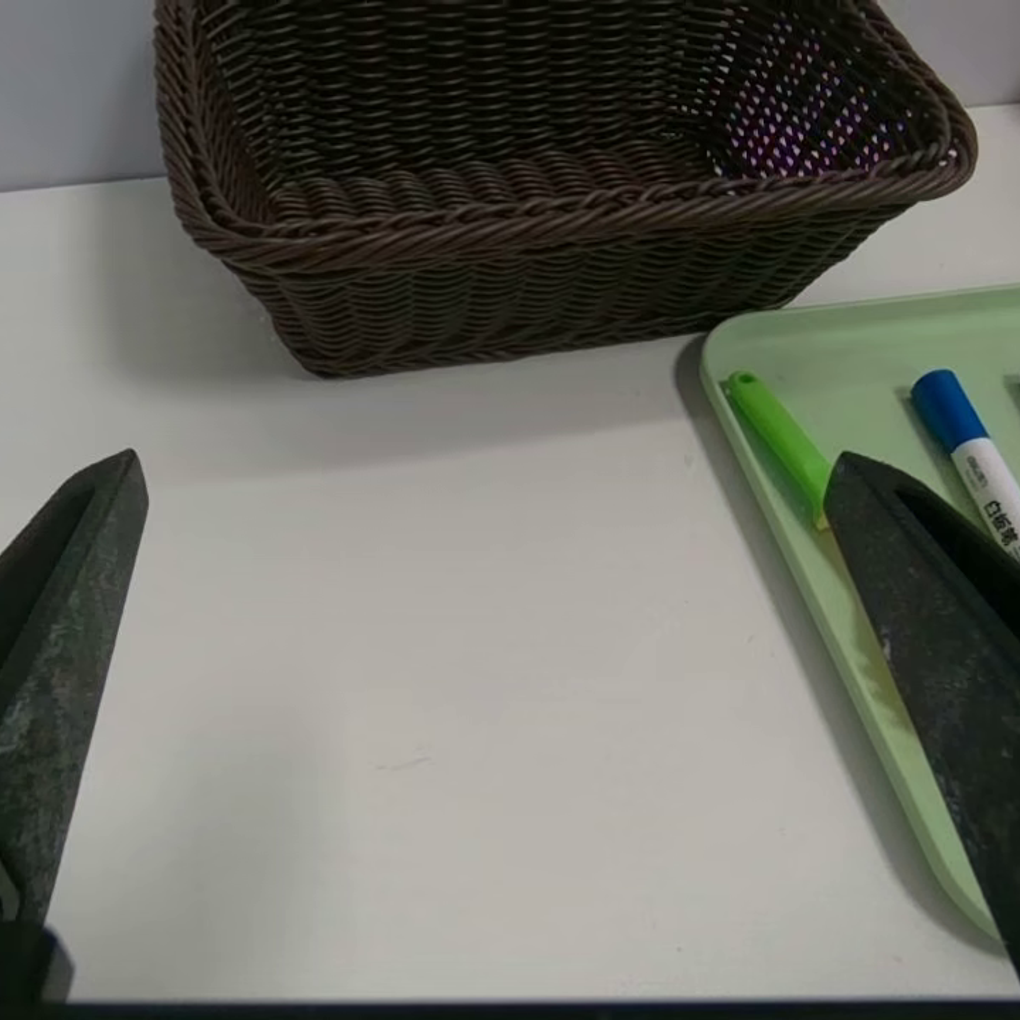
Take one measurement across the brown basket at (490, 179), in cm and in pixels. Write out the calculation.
Physical span ≈ 27.5 cm
Opposite edges: (172, 188), (956, 188)
Span in the image = 956 - 172 = 784 px
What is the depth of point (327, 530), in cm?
35.2
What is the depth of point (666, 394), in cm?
39.0
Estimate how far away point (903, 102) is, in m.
0.354
